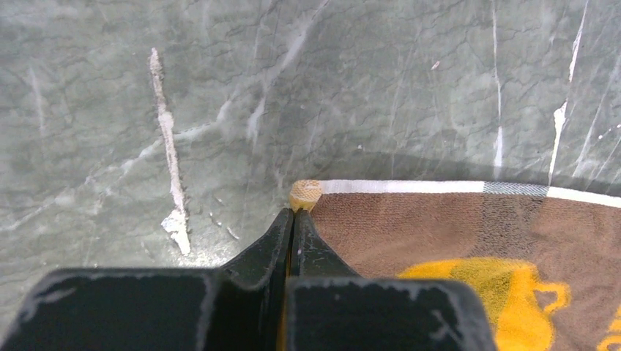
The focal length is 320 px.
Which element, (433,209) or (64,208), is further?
(433,209)

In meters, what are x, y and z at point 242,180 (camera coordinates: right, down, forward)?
(-0.035, 0.002, 0.166)

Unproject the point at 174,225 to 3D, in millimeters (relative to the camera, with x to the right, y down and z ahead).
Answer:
(-72, 26, 167)

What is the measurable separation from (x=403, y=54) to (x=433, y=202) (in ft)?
0.281

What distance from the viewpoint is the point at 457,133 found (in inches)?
7.02

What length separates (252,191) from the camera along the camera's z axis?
0.554 ft

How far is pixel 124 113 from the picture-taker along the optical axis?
0.147 metres

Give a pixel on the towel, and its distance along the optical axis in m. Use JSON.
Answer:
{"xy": [455, 227], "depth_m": 0.191}

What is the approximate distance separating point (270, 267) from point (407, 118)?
123 mm

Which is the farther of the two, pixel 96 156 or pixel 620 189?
pixel 620 189

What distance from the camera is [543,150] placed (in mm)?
191

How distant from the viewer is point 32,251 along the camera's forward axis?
0.523ft

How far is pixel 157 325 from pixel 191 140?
13.6 centimetres

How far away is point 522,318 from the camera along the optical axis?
223 millimetres

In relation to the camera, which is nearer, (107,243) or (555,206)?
(107,243)

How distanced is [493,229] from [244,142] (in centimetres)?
15.9

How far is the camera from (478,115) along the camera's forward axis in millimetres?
177

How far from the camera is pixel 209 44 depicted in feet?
0.473
